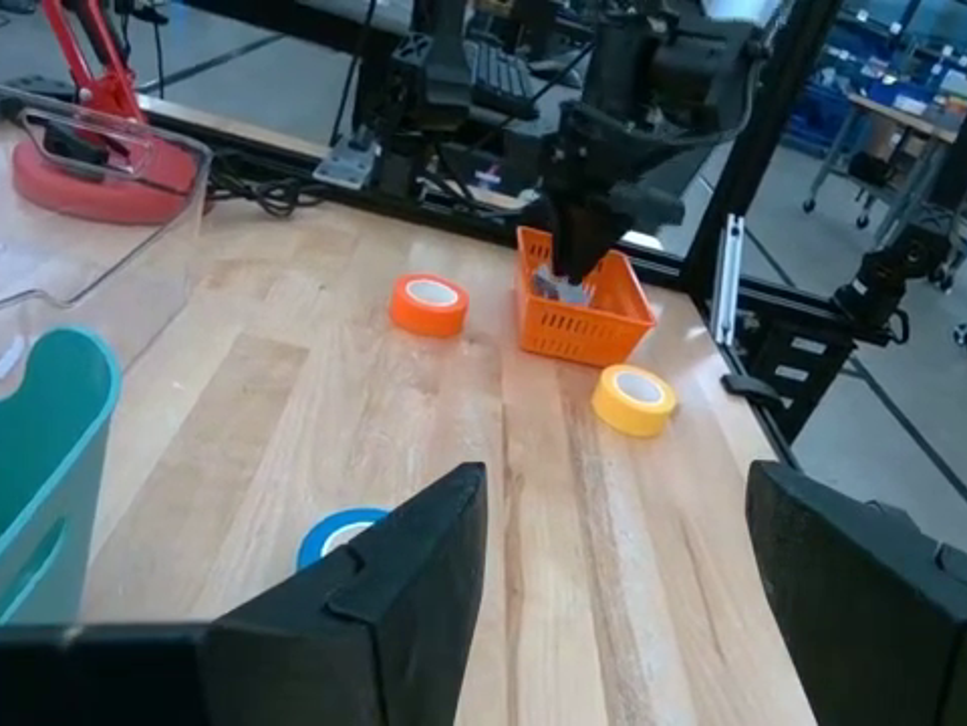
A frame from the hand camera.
Q: jaws right of the orange-red tape roll? True or false?
A: True.
Q: left or right: which way does the yellow tape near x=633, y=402 go to reach the orange-red tape roll?
A: left
Q: Going by the photo, to move the orange-red tape roll to where the orange basket near x=593, y=335 is, would you go right or left?
A: right
